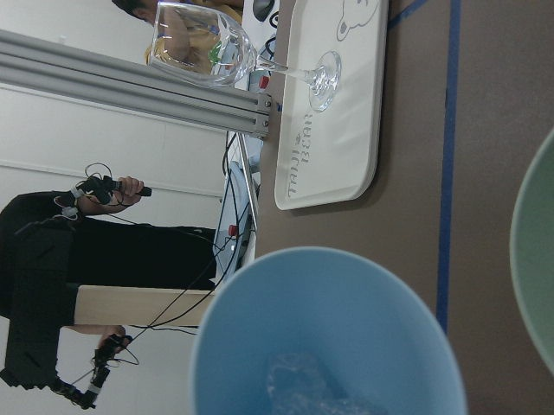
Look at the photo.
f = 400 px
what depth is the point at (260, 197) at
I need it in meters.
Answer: Somewhere near 0.641 m.
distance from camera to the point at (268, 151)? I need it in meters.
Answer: It's about 0.620 m away.
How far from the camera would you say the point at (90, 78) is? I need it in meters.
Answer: That's 0.534 m.
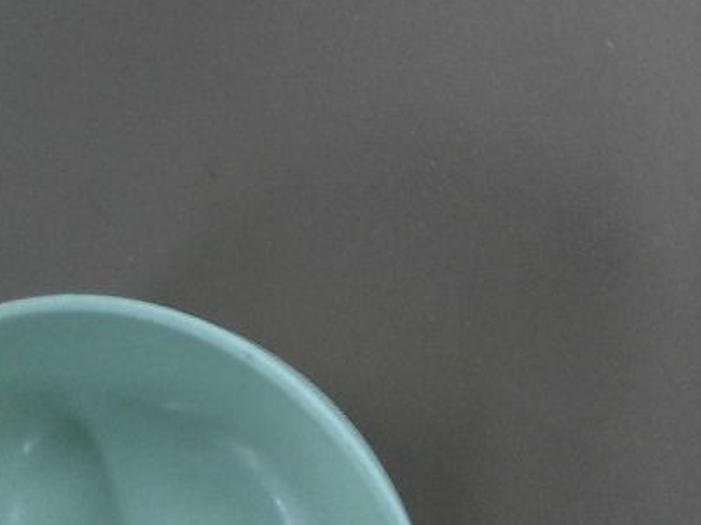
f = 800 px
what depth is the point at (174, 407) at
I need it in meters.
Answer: Somewhere near 0.185 m.
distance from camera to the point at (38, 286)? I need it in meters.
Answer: It's about 0.209 m away.
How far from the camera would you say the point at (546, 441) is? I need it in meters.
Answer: That's 0.192 m.
